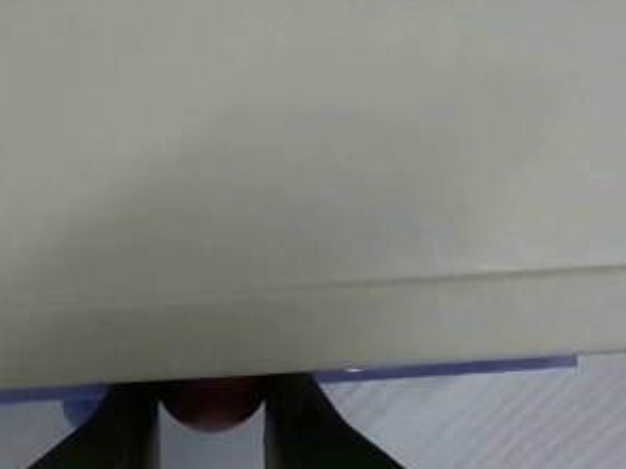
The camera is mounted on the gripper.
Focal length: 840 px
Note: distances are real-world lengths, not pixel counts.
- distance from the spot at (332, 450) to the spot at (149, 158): 4.1 cm.
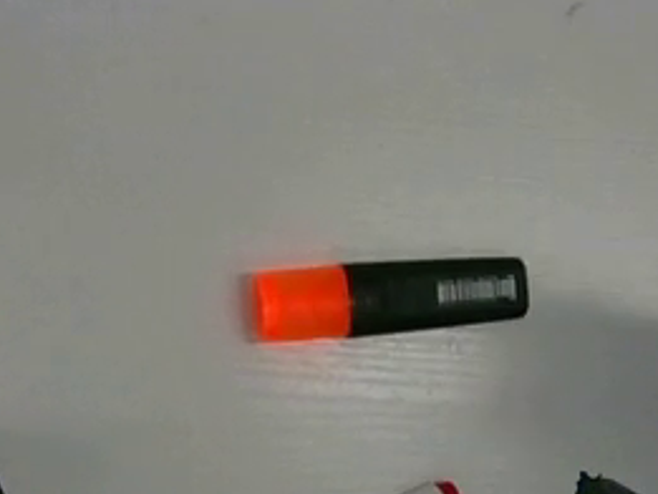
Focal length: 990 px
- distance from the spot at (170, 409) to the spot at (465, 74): 17.1 cm.
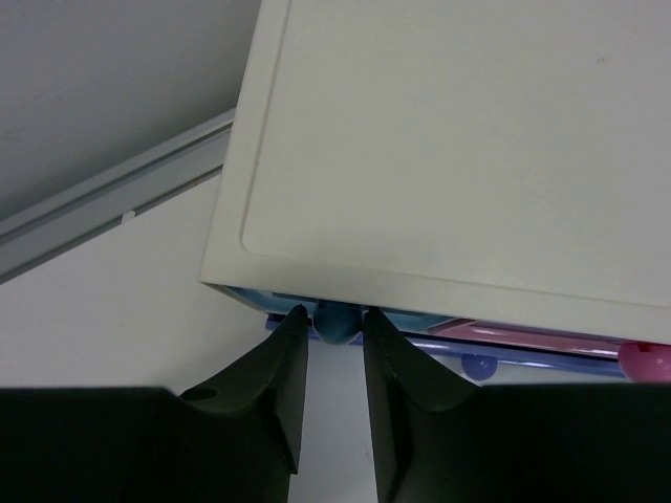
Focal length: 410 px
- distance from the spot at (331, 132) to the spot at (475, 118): 4.4 cm.
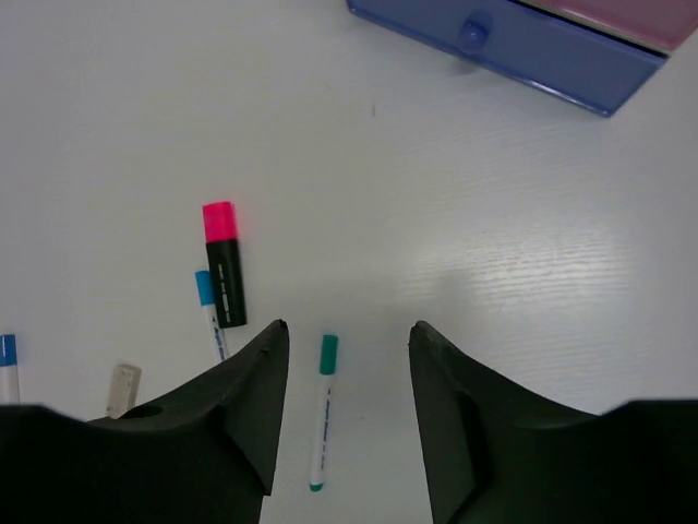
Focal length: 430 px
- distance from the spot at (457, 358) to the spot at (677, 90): 31.9 cm.
